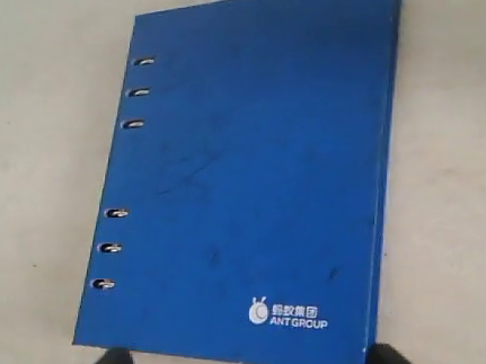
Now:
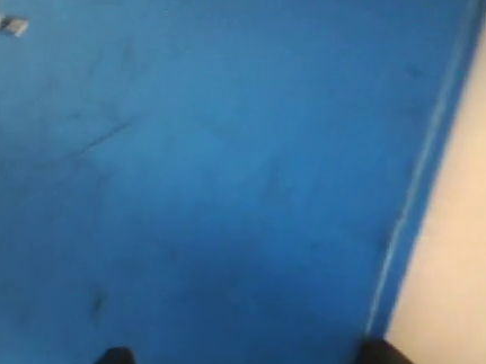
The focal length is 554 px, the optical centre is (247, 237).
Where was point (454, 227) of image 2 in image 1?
[388, 180]
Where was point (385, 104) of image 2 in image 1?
[345, 123]
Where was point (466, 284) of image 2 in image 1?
[399, 205]
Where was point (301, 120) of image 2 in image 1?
[307, 137]
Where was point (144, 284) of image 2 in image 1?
[232, 236]
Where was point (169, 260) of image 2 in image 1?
[245, 220]
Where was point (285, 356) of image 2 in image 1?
[317, 246]
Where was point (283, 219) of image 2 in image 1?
[305, 183]
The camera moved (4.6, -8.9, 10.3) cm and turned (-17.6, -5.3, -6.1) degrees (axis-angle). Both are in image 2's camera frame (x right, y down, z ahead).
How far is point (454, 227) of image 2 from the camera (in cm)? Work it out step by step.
In image 1: (388, 180)
Lens distortion: small
With the camera's turn undone = (388, 180) rotated by (17.6, 5.3, 6.1) degrees = (474, 13)
Shift in y = 13 - 227 = -214 px
Pixels from centre = 13 - 237 = -224 px
Depth = (focal length * move down - pixels from centre * move ahead) / shift = (554 * (-8.9) - (-224) * 10.3) / (-214) = (-4930.6 - (-2307.2)) / (-214) = -2623.4 / (-214) = 12.3 cm
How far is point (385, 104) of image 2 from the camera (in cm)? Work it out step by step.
In image 1: (345, 123)
Lens distortion: small
With the camera's turn undone = (345, 123) rotated by (17.6, 5.3, 6.1) degrees = (438, -62)
Shift in y = -62 - 104 = -166 px
Pixels from centre = -62 - 237 = -299 px
Depth = (focal length * move down - pixels from centre * move ahead) / shift = (554 * (-8.9) - (-299) * 10.3) / (-166) = (-4930.6 - (-3079.7)) / (-166) = -1850.9 / (-166) = 11.2 cm
